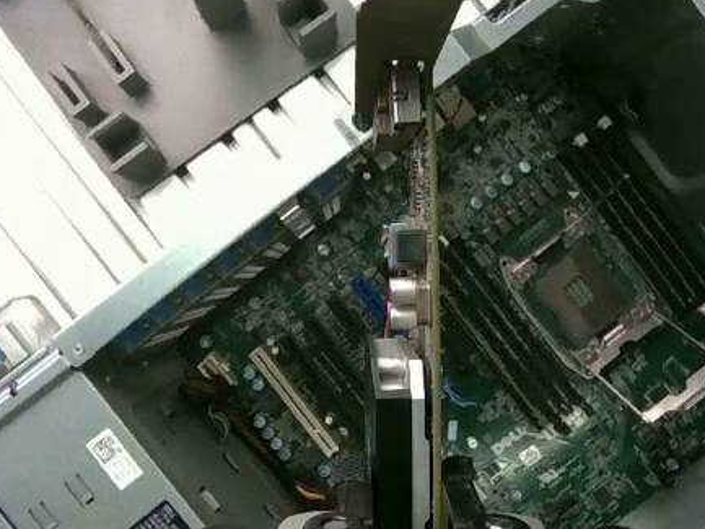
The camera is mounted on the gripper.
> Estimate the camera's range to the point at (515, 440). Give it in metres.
Approximately 0.430 m.
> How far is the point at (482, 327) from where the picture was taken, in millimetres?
Approximately 430 mm.
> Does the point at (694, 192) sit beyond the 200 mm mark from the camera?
Yes.
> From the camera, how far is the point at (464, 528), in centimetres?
Approximately 11.0 cm.
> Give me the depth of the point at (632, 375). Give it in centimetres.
Approximately 43.3 cm.
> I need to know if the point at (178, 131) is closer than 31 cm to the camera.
No.
